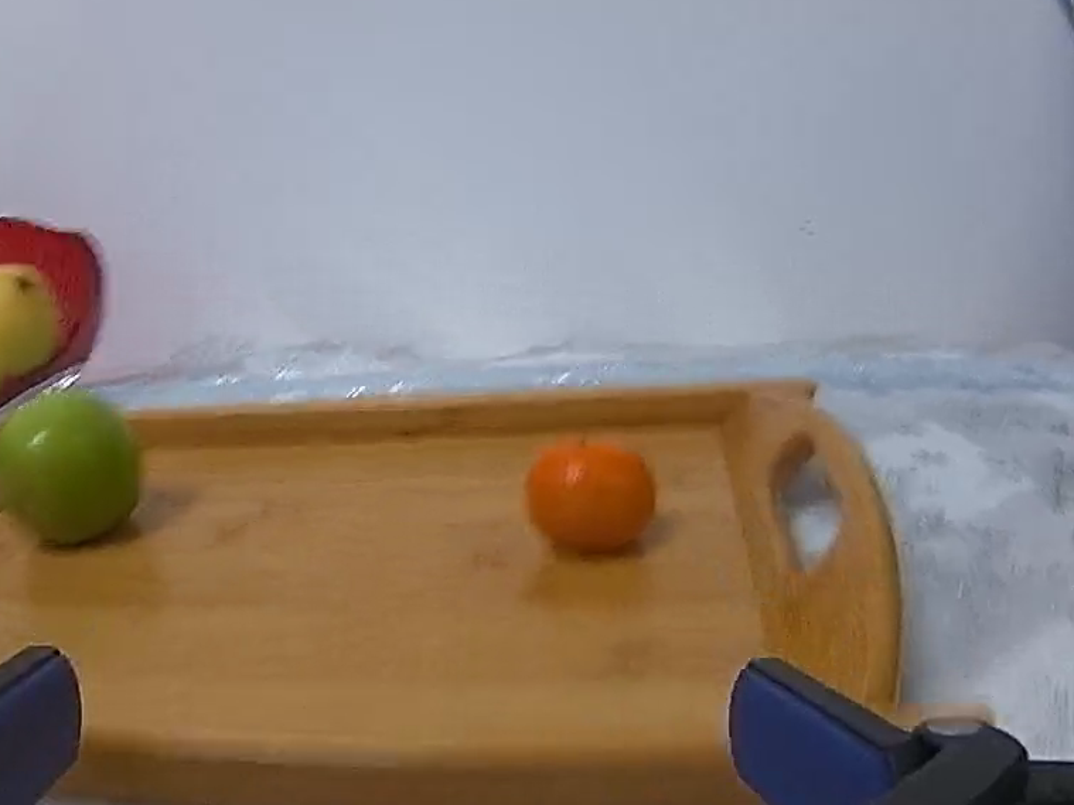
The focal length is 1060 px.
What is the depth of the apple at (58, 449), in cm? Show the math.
True size: about 5.8 cm
Endpoints: (33, 398), (102, 536)
Apparent size = sqrt((102 - 33)^2 + (536 - 398)^2) = 154 px
Distance = focal length * true size / apparent size = 1060 * 5.8 / 154 = 39.9 cm
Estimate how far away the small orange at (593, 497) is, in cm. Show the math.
True size: about 4.2 cm
Endpoints: (525, 487), (653, 506)
Apparent size = sqrt((653 - 525)^2 + (506 - 487)^2) = 129 px
Distance = focal length * true size / apparent size = 1060 * 4.2 / 129 = 34.5 cm
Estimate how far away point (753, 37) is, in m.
0.688
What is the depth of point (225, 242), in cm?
81.5
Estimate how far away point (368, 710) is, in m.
0.269
